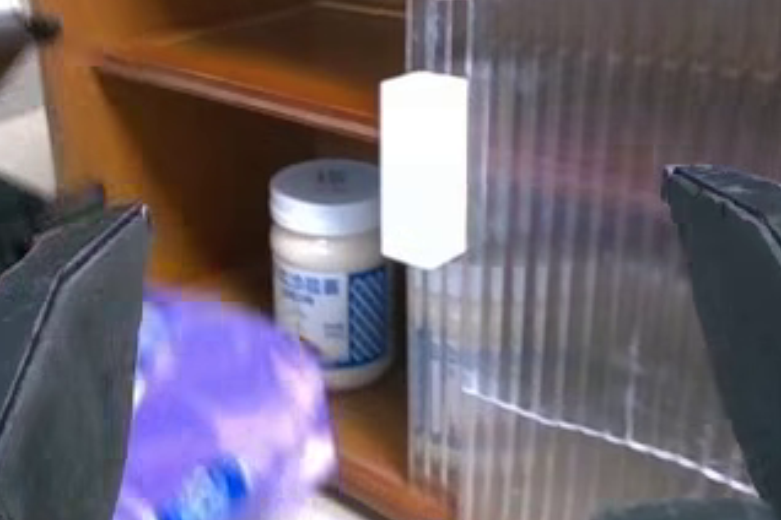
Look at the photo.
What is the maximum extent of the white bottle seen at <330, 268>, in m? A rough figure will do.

Around 0.10 metres.

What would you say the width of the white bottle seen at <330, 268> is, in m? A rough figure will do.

Around 0.05 metres.

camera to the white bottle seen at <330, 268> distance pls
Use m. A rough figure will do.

Around 0.38 metres.

